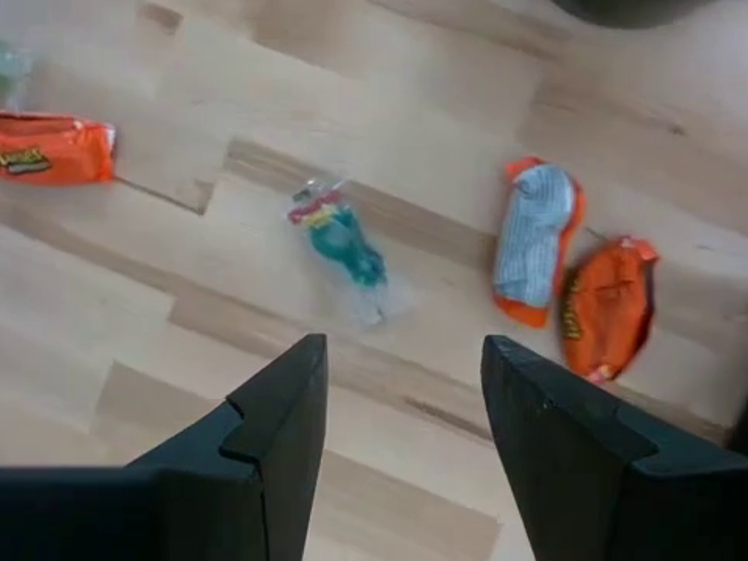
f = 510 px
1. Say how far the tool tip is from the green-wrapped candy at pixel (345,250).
around 13.9 centimeters
